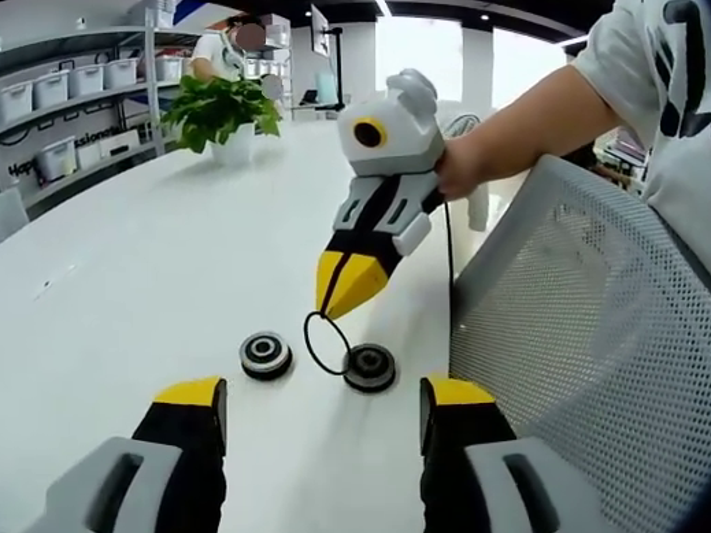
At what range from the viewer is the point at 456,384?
0.101 metres

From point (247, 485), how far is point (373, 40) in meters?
5.971

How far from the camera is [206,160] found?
86.9 centimetres

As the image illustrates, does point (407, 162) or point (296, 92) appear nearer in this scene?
point (407, 162)

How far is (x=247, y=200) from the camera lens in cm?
54.8

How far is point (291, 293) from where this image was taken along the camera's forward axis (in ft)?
1.037

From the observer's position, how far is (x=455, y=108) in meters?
4.516

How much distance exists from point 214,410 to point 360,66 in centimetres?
582.2

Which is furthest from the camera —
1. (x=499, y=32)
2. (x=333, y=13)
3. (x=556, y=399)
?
(x=333, y=13)

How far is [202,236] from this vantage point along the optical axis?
422mm

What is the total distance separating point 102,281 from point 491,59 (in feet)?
19.568

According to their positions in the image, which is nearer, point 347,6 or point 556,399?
point 556,399

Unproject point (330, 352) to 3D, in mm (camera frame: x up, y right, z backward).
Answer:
(-77, -21, -251)

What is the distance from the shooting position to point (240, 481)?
0.146 m

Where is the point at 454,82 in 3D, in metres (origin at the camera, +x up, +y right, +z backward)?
(3.296, 1.868, -4.311)

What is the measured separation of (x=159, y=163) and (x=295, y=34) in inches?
205.50

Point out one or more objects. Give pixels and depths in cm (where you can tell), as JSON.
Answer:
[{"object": "wheels", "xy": [266, 356], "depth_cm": 22.0}, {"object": "potted plant", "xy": [222, 110], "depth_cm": 65.9}, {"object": "ring", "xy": [307, 341]}]

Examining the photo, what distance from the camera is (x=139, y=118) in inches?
78.12
